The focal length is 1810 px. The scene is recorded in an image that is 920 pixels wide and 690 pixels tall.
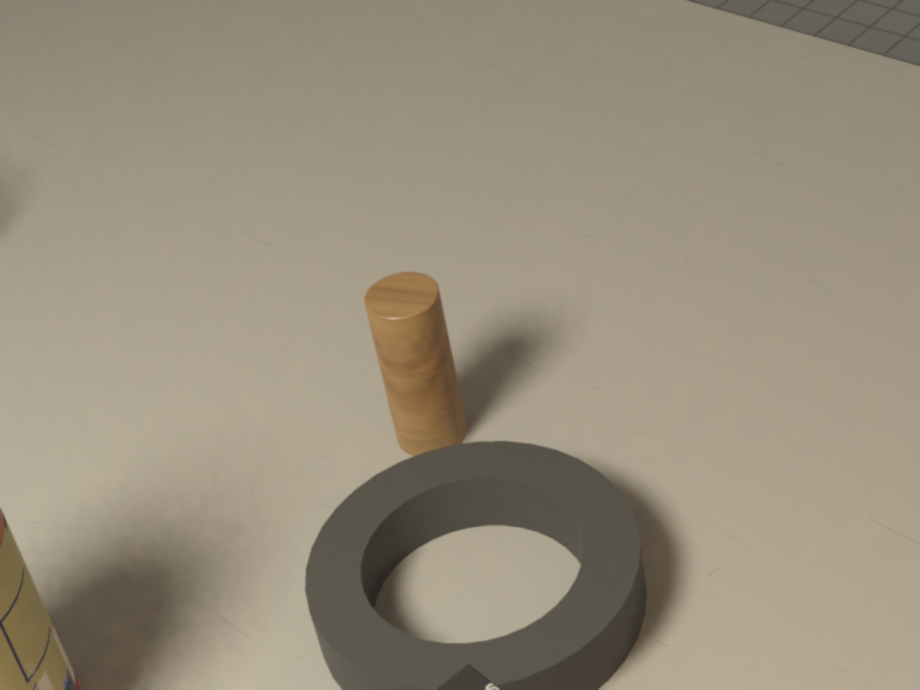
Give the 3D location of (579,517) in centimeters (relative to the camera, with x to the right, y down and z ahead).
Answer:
(4.1, 5.9, 61.8)

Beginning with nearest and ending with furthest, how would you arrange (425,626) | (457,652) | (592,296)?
(457,652), (425,626), (592,296)

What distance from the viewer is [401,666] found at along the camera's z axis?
0.58 meters

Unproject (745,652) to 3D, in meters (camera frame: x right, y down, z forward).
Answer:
(0.093, 0.101, 0.592)

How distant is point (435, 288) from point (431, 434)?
6.0cm

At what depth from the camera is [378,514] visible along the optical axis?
0.63 meters

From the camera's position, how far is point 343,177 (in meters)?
0.84

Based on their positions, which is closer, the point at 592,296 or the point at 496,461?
the point at 496,461

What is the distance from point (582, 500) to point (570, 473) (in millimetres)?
14

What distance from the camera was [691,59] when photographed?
0.88m

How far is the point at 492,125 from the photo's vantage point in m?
0.86

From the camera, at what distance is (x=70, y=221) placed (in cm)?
85.2

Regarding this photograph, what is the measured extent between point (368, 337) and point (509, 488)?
0.14 meters

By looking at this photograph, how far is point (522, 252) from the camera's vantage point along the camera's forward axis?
77.9cm

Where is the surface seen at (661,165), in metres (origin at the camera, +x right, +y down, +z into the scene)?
(0.091, -0.081, 0.813)

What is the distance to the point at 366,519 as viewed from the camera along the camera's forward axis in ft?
2.08

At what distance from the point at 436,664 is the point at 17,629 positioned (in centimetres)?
13.1

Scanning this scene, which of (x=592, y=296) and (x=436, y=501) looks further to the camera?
(x=592, y=296)

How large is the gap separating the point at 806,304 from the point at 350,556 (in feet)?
0.73

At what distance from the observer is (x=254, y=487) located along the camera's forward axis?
690 mm

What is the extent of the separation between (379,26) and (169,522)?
1.191 ft

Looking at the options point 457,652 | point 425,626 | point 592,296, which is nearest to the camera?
point 457,652
